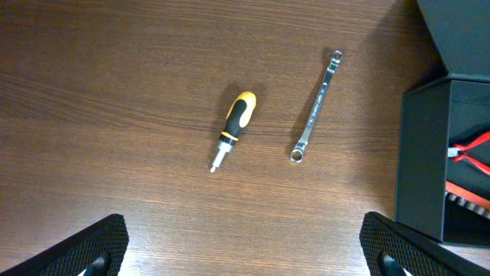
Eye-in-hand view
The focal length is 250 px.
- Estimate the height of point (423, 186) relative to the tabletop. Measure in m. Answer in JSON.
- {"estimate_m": 0.052}
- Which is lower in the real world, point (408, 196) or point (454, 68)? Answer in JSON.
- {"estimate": "point (408, 196)"}
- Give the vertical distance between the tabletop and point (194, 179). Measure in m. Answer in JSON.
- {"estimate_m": 0.000}
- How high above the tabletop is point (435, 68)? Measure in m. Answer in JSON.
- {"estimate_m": 0.000}
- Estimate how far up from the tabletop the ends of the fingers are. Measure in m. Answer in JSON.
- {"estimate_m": 0.255}
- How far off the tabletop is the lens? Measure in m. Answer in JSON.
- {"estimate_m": 0.352}
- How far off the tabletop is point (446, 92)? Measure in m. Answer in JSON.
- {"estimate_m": 0.075}
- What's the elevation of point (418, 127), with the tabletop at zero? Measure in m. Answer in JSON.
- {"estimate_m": 0.034}
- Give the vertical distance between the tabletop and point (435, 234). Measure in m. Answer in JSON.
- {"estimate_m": 0.074}
